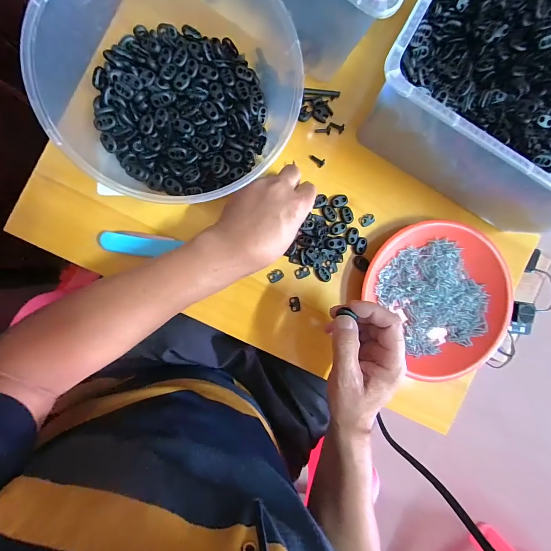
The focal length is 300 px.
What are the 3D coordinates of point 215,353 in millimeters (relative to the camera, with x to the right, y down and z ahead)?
(-87, 113, 439)

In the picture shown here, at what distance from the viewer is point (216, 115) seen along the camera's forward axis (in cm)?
33.5

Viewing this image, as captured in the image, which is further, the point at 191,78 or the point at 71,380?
the point at 191,78

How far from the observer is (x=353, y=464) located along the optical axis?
0.307 m

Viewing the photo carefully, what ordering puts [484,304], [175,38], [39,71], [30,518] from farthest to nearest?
[484,304]
[175,38]
[39,71]
[30,518]

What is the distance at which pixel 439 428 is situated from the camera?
1.355 feet

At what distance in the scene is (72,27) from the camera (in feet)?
0.918

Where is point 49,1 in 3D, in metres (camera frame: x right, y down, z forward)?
(-0.186, -0.225, 0.251)

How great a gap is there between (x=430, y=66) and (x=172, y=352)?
46.6 centimetres

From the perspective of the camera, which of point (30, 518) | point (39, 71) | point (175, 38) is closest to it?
point (30, 518)

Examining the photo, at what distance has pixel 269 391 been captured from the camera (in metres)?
0.455

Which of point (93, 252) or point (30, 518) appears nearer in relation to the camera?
point (30, 518)

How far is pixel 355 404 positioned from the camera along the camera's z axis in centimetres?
28.0

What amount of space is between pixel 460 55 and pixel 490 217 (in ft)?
0.629

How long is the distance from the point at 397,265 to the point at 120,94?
0.370 m

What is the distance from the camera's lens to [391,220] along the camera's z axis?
38.8 cm

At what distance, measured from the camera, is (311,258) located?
369 mm

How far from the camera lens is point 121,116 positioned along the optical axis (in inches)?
12.63

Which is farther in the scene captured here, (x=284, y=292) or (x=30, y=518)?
(x=284, y=292)

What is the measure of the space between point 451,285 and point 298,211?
23.0 cm

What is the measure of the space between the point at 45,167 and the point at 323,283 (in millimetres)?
346

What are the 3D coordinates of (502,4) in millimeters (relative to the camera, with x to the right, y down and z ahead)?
(247, -295, 331)

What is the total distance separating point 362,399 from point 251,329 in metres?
0.152
